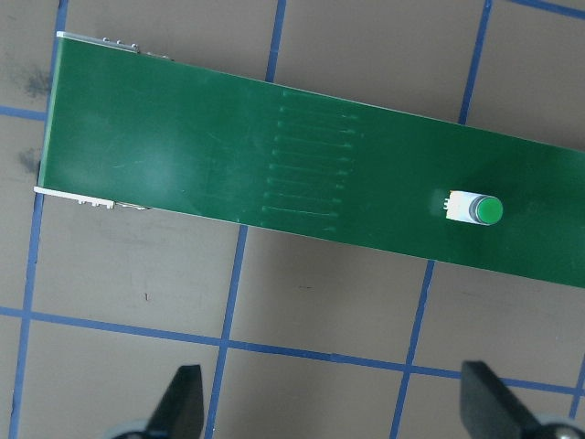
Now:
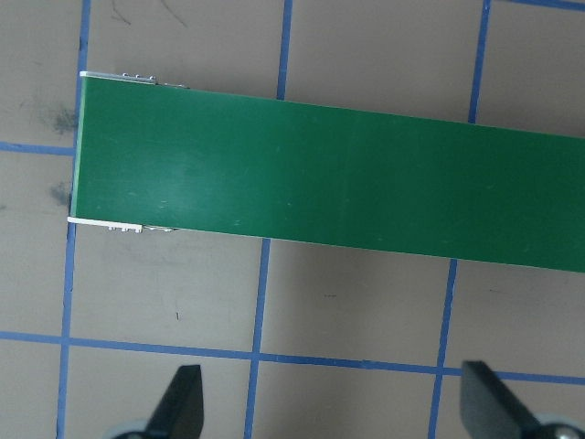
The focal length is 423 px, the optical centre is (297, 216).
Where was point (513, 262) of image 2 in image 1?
[490, 268]
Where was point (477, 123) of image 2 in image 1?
[467, 123]
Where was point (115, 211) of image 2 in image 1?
[86, 185]
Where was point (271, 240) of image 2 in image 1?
[248, 227]
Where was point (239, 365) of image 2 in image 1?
[207, 351]
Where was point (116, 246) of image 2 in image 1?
[86, 220]
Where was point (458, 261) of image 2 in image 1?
[436, 262]
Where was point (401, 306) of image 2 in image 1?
[375, 302]
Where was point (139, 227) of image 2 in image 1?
[111, 203]
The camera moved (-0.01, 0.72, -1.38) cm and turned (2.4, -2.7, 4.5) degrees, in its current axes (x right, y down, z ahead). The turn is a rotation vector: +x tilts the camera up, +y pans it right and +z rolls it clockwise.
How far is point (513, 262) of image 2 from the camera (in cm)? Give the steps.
Match in image 1: (490, 268)
Lens distortion: small
With the camera's turn undone = (490, 268) rotated by (-2.4, 2.7, -4.5) degrees = (520, 271)
Shift in y = 271 - 262 = 9 px, too small to triangulate
Depth: about 46.8 cm
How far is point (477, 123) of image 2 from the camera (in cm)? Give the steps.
Match in image 1: (467, 123)
Lens distortion: small
With the camera's turn undone = (467, 123) rotated by (-2.4, 2.7, -4.5) degrees = (482, 126)
Shift in x = 482 - 477 = 5 px, too small to triangulate
Depth: about 52.7 cm
